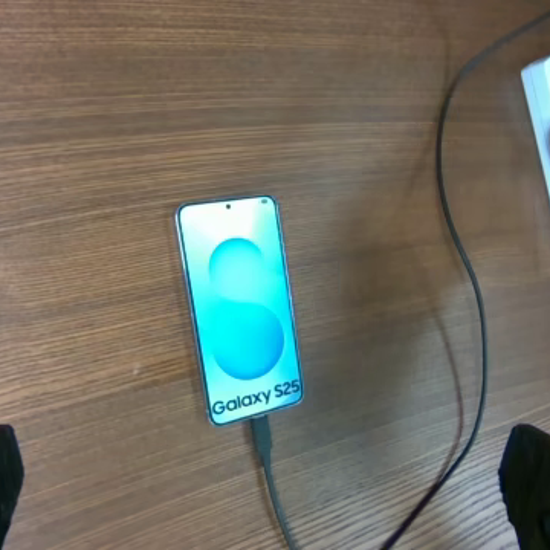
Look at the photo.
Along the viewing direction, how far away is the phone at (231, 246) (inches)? roughly 12.8 inches
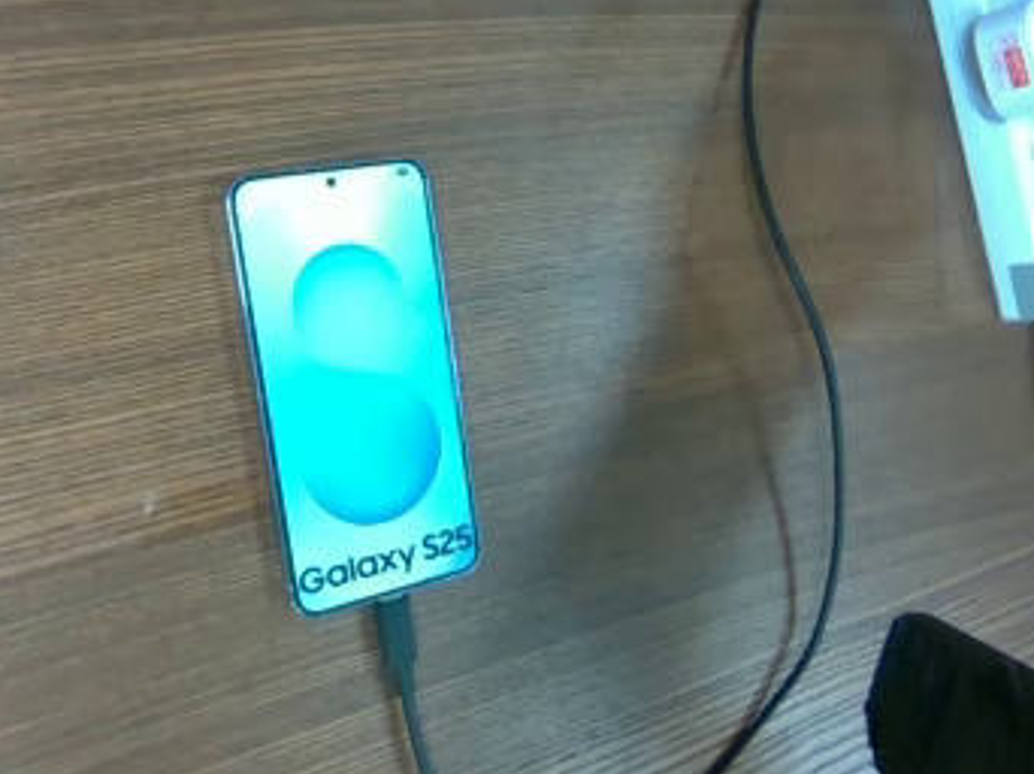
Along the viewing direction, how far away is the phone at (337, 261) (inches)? roughly 12.8 inches
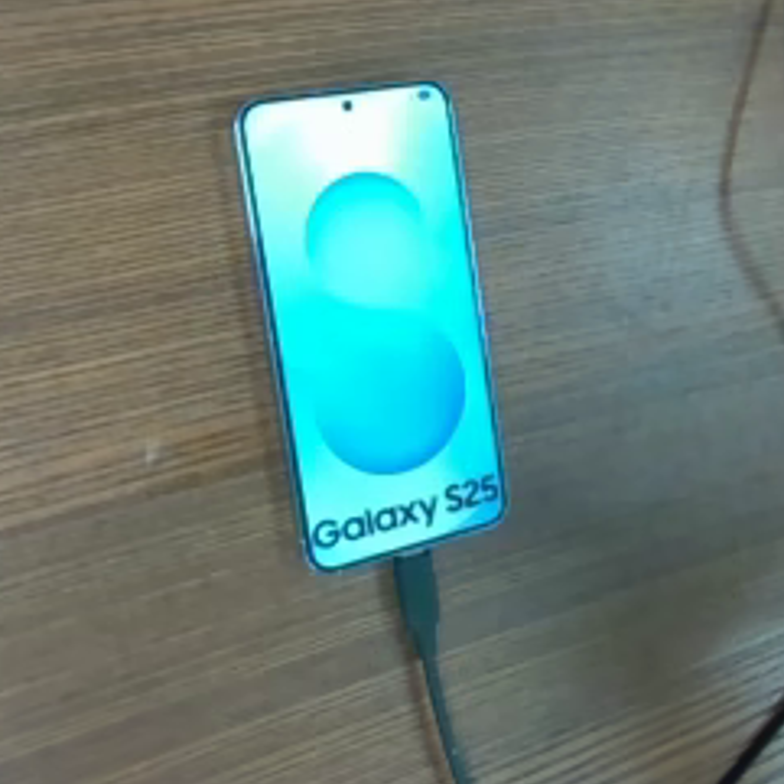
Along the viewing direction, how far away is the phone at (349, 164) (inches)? roughly 12.8 inches
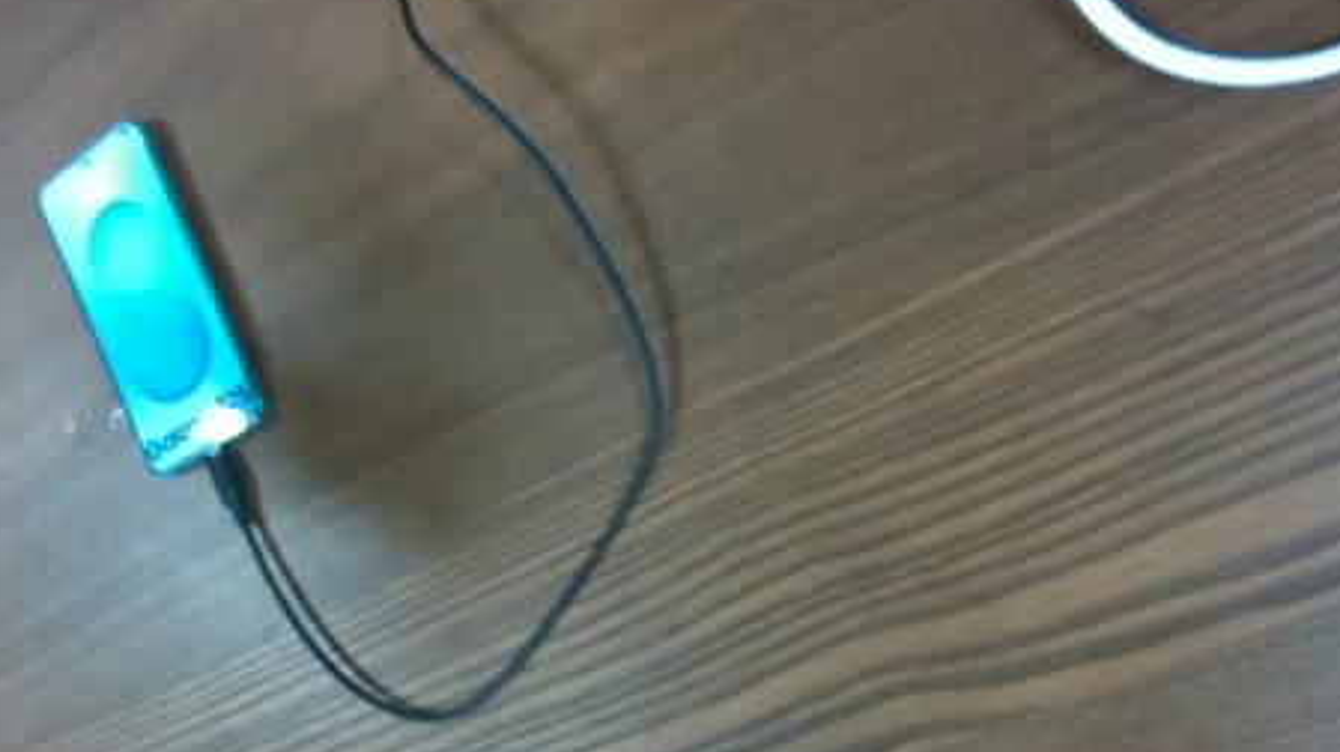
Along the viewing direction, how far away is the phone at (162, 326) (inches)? roughly 16.6 inches
